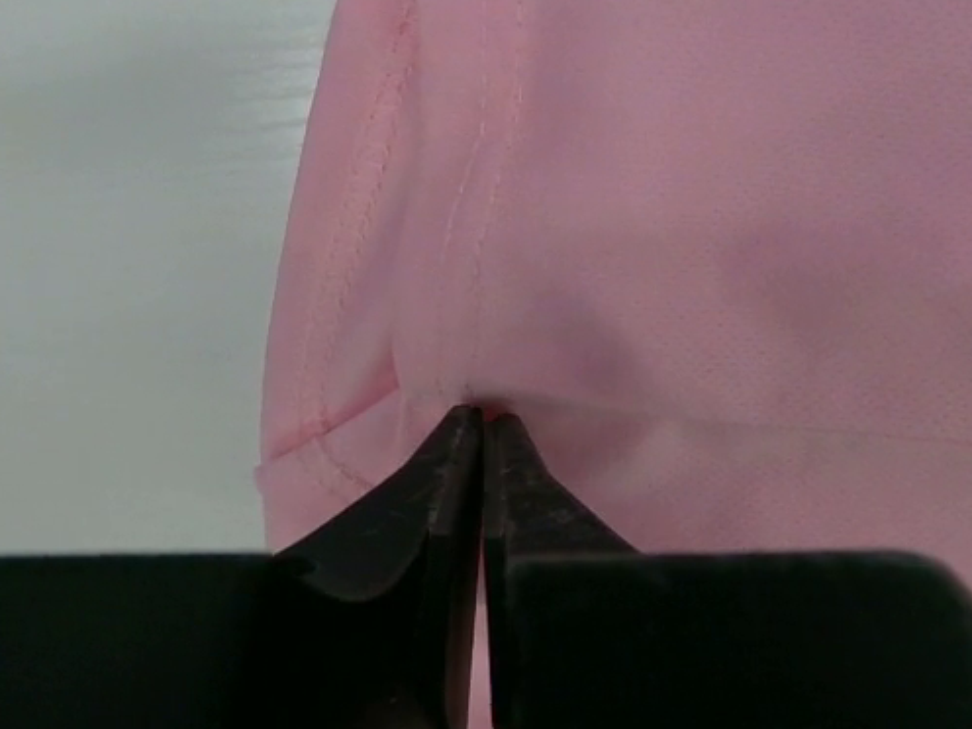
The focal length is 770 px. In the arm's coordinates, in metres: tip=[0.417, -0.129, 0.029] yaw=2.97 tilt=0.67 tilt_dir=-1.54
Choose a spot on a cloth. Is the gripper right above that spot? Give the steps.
Cloth: pixel (718, 165)
Going straight down, the gripper lands at: (483, 421)
Offset right in the picture ≈ 0.042 m
Offset up in the picture ≈ 0.049 m
Picture right, in the arm's axes = (cos(yaw), sin(yaw)) = (cos(2.97), sin(2.97)) = (-0.985, 0.171)
Picture up, in the arm's axes = (-sin(yaw), cos(yaw)) = (-0.171, -0.985)
Move = offset right × picture right + offset up × picture up = 0.042 × (-0.985, 0.171) + 0.049 × (-0.171, -0.985) = (-0.050, -0.041) m
New position = tip + move = (0.417, -0.129) + (-0.050, -0.041) = (0.367, -0.170) m
Length of the move = √((-0.050)² + (-0.041)²) = 0.065 m
Lined up (within 0.02 m)? 0.065 ≥ 0.02, so no
